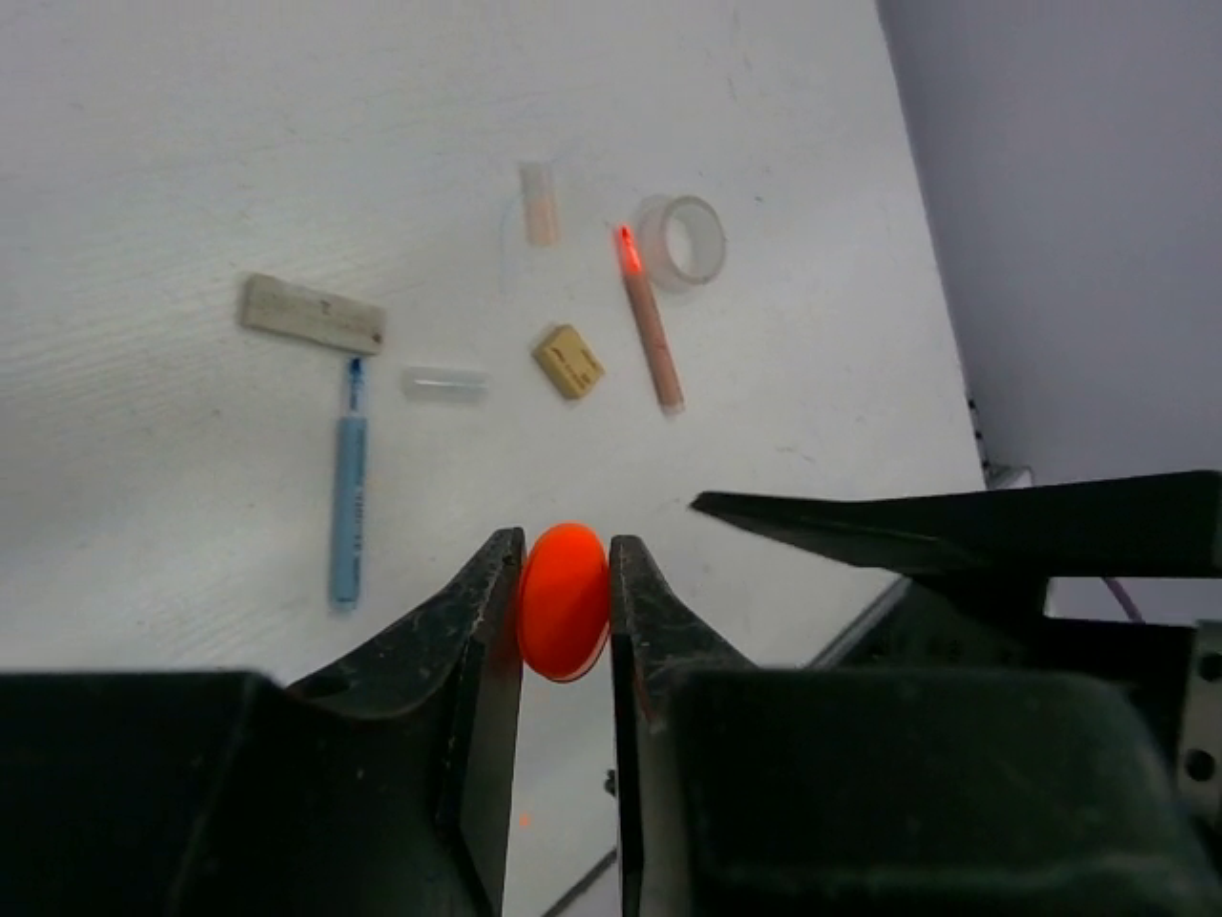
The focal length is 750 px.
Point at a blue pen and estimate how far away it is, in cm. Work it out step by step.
Location: (350, 469)
Edge pixels: (344, 608), (354, 360)
Size in the image = √((354 − 344)² + (608 − 360)²) = 248 px
Actual size ≈ 10.5 cm
Depth = focal length × actual size / size in the image = 750 × 10.5 / 248 = 31.8 cm
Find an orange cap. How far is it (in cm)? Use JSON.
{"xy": [566, 581], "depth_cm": 13.6}
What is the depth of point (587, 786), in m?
0.399
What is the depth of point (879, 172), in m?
0.553
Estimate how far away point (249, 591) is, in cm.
29.7
